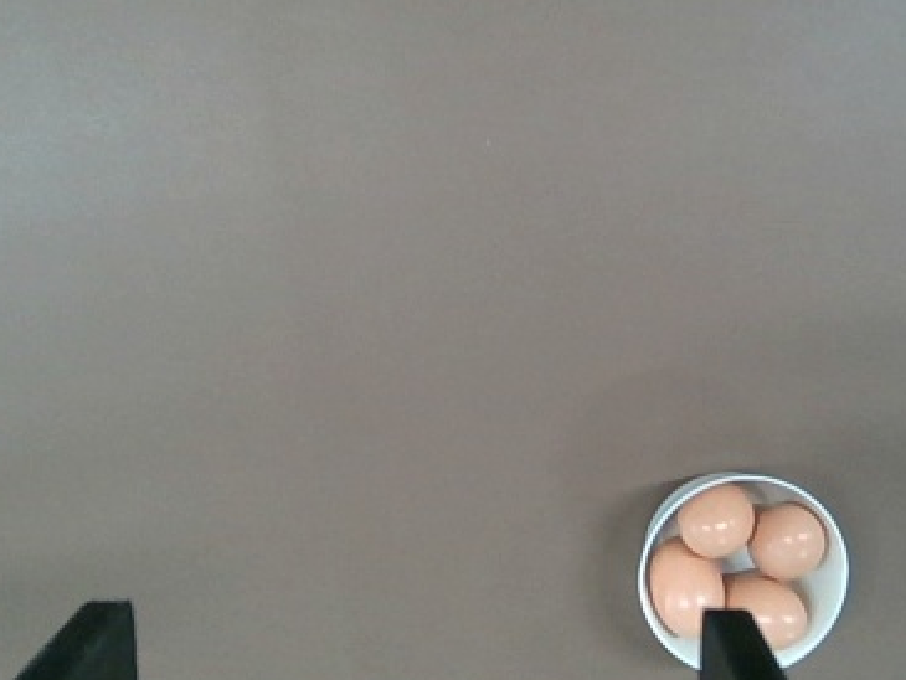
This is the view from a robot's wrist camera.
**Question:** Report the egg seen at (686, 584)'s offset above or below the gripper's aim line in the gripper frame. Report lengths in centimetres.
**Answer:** Down 15.1 centimetres.

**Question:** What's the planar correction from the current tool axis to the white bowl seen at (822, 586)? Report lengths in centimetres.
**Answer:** Right 20.2 centimetres, then down 15.7 centimetres.

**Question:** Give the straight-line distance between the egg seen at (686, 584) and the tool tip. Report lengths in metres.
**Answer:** Approximately 0.401 metres.

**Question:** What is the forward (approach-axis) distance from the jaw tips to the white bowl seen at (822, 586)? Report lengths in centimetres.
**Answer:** Approximately 35.8 centimetres.

